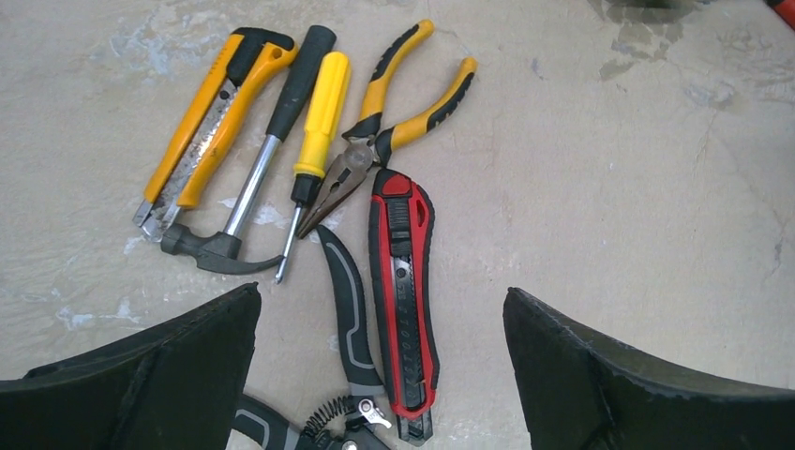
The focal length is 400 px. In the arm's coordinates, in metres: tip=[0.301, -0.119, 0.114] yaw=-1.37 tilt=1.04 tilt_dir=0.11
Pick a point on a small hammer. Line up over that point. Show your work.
Small hammer: pixel (248, 187)
Where the gripper would land: (364, 298)
Error right in the picture ≈ -0.069 m
Error up in the picture ≈ 0.063 m
Picture right, in the arm's axes = (cos(yaw), sin(yaw)) = (cos(-1.37), sin(-1.37)) = (0.199, -0.980)
Picture up, in the arm's axes = (-sin(yaw), cos(yaw)) = (0.980, 0.199)
Move = error right × picture right + error up × picture up = -0.069 × (0.199, -0.980) + 0.063 × (0.980, 0.199) = (0.048, 0.080) m
New position = tip + move = (0.301, -0.119) + (0.048, 0.080) = (0.349, -0.039) m
Length of the move = √(0.048² + 0.080²) = 0.093 m
Lined up before the move (within 0.02 m)? 0.093 ≥ 0.02, so no
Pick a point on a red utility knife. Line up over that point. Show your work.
Red utility knife: pixel (403, 301)
Where the gripper would land: (364, 298)
Error right in the picture ≈ 0.022 m
Error up in the picture ≈ -0.001 m
Picture right, in the arm's axes = (cos(yaw), sin(yaw)) = (cos(-1.37), sin(-1.37)) = (0.199, -0.980)
Picture up, in the arm's axes = (-sin(yaw), cos(yaw)) = (0.980, 0.199)
Move = error right × picture right + error up × picture up = 0.022 × (0.199, -0.980) + (-0.001) × (0.980, 0.199) = (0.003, -0.022) m
New position = tip + move = (0.301, -0.119) + (0.003, -0.022) = (0.304, -0.141) m
Length of the move = √(0.003² + (-0.022)²) = 0.022 m
Lined up before the move (within 0.02 m)? 0.022 ≥ 0.02, so no
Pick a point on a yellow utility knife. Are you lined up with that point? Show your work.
Yellow utility knife: pixel (202, 117)
Where the gripper would land: (364, 298)
Error right in the picture ≈ -0.097 m
Error up in the picture ≈ 0.102 m
Picture right, in the arm's axes = (cos(yaw), sin(yaw)) = (cos(-1.37), sin(-1.37)) = (0.199, -0.980)
Picture up, in the arm's axes = (-sin(yaw), cos(yaw)) = (0.980, 0.199)
Move = error right × picture right + error up × picture up = -0.097 × (0.199, -0.980) + 0.102 × (0.980, 0.199) = (0.081, 0.115) m
New position = tip + move = (0.301, -0.119) + (0.081, 0.115) = (0.382, -0.004) m
Length of the move = √(0.081² + 0.115²) = 0.141 m
Lined up (within 0.02 m)? 0.141 ≥ 0.02, so no
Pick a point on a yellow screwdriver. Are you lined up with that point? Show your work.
Yellow screwdriver: pixel (320, 117)
Where the gripper would land: (364, 298)
Error right in the picture ≈ -0.029 m
Error up in the picture ≈ 0.106 m
Picture right, in the arm's axes = (cos(yaw), sin(yaw)) = (cos(-1.37), sin(-1.37)) = (0.199, -0.980)
Picture up, in the arm's axes = (-sin(yaw), cos(yaw)) = (0.980, 0.199)
Move = error right × picture right + error up × picture up = -0.029 × (0.199, -0.980) + 0.106 × (0.980, 0.199) = (0.098, 0.050) m
New position = tip + move = (0.301, -0.119) + (0.098, 0.050) = (0.399, -0.069) m
Length of the move = √(0.098² + 0.050²) = 0.110 m
Lined up (within 0.02 m)? 0.110 ≥ 0.02, so no
